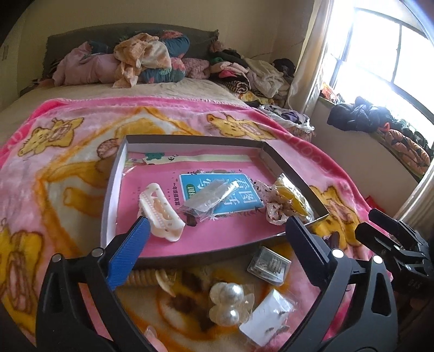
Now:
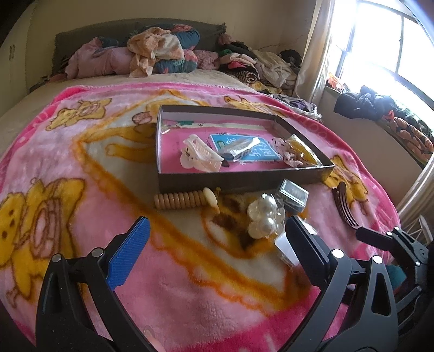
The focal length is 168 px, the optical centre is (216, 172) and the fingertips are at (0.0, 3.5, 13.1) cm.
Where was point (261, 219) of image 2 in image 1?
[223, 310]
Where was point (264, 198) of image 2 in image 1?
[226, 289]
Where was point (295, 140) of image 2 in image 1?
[283, 186]
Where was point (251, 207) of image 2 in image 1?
[213, 293]
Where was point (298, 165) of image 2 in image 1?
[283, 221]
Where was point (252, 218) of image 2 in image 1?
[214, 303]
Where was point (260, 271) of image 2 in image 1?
out of view
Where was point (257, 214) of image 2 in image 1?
[218, 303]
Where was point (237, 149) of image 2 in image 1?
[206, 203]
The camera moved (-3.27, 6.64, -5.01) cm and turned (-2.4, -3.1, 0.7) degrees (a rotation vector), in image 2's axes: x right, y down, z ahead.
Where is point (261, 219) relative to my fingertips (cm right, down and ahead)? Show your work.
In image 1: (223, 310)
Lens distortion: too large to triangulate
Depth ~ 15.9 cm
Right of the camera ~ 4.5 cm
Down from the camera ~ 4.7 cm
From the fingertips = (right, down, depth) - fingertips = (4.5, 4.7, 15.9) - (0.0, 3.5, 13.1) = (4.5, 1.2, 2.8) cm
Is that point where the fingertips would close? no
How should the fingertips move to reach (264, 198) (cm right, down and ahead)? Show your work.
In image 1: (226, 289)
Lens distortion: too large to triangulate
Depth ~ 16.6 cm
Right of the camera ~ 4.9 cm
Down from the camera ~ 2.7 cm
From the fingertips = (right, down, depth) - fingertips = (4.9, 2.7, 16.6) - (0.0, 3.5, 13.1) = (4.9, -0.8, 3.5) cm
Is that point where the fingertips would close? no
